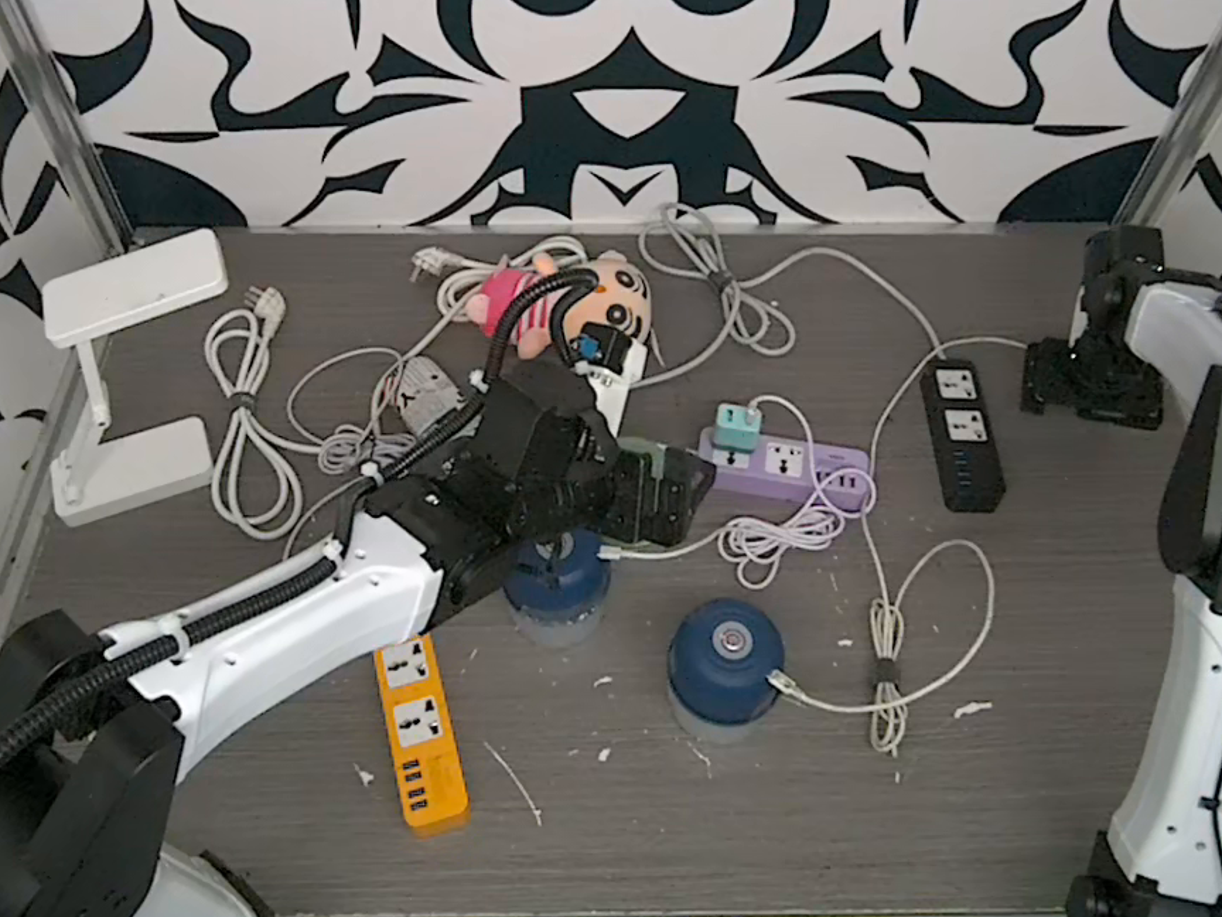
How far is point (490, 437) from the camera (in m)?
0.645
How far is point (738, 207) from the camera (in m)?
1.241
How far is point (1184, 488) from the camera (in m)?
0.643
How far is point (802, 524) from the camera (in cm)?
96.5
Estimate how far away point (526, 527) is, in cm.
67.3
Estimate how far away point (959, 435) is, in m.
1.024
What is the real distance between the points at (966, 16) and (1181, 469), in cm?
56.8
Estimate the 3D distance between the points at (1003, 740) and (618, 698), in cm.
31.4
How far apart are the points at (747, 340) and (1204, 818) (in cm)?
58.8
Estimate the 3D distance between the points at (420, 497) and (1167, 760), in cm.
48.0
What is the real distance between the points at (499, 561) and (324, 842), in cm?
36.4
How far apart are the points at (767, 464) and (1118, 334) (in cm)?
32.0
